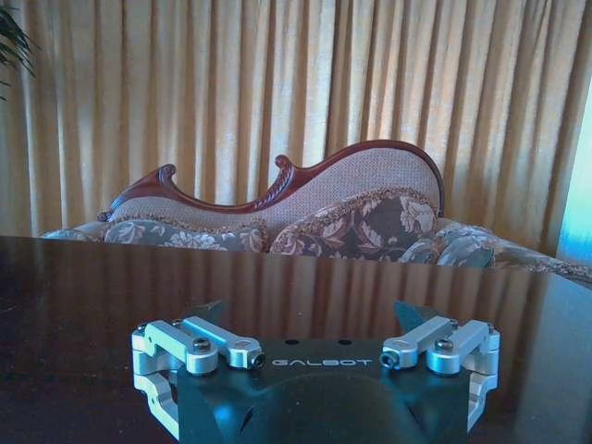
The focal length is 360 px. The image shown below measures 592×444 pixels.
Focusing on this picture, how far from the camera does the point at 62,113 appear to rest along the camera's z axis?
225.2cm

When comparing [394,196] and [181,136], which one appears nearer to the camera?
[394,196]

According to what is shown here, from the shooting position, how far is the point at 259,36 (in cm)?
216.0

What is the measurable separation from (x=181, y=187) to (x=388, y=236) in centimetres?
141.0

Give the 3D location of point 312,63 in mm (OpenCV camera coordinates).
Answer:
(122, -971, 2180)

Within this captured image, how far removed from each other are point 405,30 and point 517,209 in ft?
4.433

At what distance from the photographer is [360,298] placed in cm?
45.8

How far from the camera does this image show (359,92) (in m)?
2.235

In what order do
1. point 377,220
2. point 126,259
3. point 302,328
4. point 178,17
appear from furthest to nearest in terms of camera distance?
point 178,17, point 377,220, point 126,259, point 302,328

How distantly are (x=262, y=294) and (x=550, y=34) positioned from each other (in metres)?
2.667

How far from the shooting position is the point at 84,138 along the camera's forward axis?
228.9 centimetres

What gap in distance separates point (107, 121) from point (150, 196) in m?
0.852

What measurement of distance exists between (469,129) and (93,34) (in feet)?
7.821

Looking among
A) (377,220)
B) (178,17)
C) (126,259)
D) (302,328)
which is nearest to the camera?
(302,328)

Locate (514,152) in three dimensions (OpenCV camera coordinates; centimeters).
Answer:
(142.7, -46.0, 230.1)

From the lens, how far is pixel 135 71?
220.9cm

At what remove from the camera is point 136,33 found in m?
2.168

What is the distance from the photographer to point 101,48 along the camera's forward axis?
7.165 ft

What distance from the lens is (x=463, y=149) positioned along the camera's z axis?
7.525 feet

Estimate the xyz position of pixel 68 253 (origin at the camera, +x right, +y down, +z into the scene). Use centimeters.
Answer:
(-34.9, 4.7, 56.2)

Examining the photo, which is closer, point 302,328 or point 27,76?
point 302,328

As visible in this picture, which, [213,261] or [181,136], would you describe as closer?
[213,261]

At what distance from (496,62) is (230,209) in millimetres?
1866
